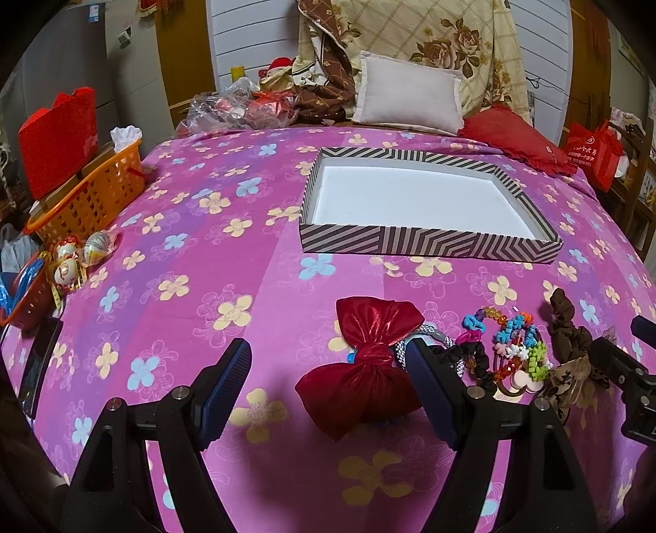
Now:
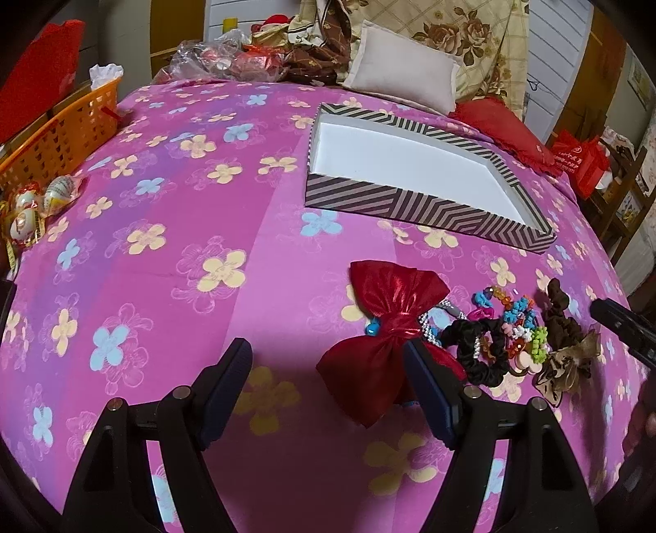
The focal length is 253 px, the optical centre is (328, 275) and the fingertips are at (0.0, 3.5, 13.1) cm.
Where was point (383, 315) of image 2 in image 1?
[359, 345]
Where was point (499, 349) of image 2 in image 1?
[483, 371]
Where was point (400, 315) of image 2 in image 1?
[374, 344]
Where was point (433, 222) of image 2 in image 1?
[424, 251]
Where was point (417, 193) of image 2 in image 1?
[401, 228]
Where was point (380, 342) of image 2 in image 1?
[352, 368]
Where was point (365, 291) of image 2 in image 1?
[344, 325]
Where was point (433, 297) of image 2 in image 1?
[408, 326]
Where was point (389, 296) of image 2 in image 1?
[365, 328]
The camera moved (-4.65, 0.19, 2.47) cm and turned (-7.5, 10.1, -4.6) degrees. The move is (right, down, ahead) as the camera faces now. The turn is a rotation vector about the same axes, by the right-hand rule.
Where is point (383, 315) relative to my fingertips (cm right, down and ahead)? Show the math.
Match in image 1: (359, 345)
Lens distortion: small
Without the rotation = (359, 345) rotated by (7.5, -10.1, 4.6) degrees = (310, 311)
Parallax in x = 310 - 383 = -73 px
Pixels from centre = 310 - 328 = -18 px
Depth = (focal length × move right - pixels from centre × move ahead) / parallax = (253 × (-4.65) - (-18) × 2.47) / (-73) = (-1176.45 - (-44.46)) / (-73) = -1131.99 / (-73) = 15.5 cm
Right of the camera = (x - centre x) × depth / focal length = (383 - 328) × 15.5 / 253 = 3.4 cm
Down from the camera = (y - centre y) × depth / focal length = (315 - 275) × 15.5 / 253 = 2.5 cm
Offset = (right, down, depth) - fingertips = (3.4, 2.5, 15.5) - (0.0, 3.5, 13.1) = (3.4, -1.0, 2.4) cm
Between the fingers? no
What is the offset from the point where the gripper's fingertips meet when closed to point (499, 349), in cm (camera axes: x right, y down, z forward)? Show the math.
Match in image 1: (483, 371)
Lens distortion: too large to triangulate
Depth ≈ 14.6 cm
Right of the camera ≈ 12.4 cm
Down from the camera ≈ 5.4 cm
Offset = (right, down, depth) - fingertips = (12.4, 5.4, 14.6) - (0.0, 3.5, 13.1) = (12.4, 1.9, 1.5) cm
Between the fingers? no
